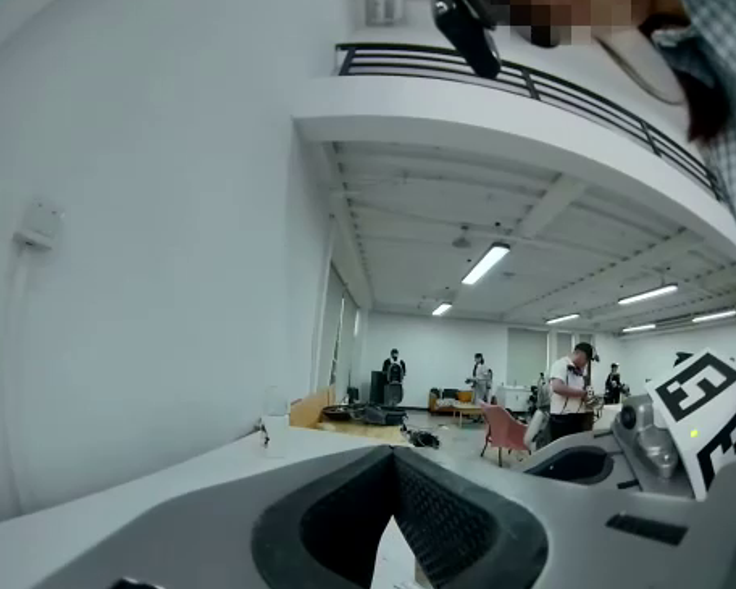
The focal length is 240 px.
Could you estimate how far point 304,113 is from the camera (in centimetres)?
130.4

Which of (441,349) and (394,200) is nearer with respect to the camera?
(394,200)

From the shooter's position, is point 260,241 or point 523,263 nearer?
point 260,241

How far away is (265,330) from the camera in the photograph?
1.23 m

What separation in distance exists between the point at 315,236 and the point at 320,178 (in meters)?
0.46

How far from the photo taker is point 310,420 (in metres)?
1.75

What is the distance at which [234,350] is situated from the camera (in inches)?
37.41

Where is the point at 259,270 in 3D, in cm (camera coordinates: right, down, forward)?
(-52.3, -12.5, 114.4)

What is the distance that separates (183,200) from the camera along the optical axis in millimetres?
648

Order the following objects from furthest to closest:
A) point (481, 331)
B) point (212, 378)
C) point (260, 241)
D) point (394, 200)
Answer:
1. point (481, 331)
2. point (394, 200)
3. point (260, 241)
4. point (212, 378)

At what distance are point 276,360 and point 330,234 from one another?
1.39 metres

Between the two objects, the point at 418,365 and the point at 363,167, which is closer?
the point at 363,167

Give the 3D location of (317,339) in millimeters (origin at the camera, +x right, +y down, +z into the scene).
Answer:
(-445, 387, 2081)

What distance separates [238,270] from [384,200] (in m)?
1.80

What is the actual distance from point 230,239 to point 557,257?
371.9cm

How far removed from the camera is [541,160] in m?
1.28

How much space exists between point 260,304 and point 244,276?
0.20m

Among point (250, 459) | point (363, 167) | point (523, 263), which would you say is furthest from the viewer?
point (523, 263)

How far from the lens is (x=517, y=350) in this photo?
14.444ft

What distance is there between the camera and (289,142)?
4.311ft

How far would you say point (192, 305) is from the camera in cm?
71.8

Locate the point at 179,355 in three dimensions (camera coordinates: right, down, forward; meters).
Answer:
(-0.591, 0.172, 0.651)

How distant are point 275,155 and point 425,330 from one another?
13.436 ft
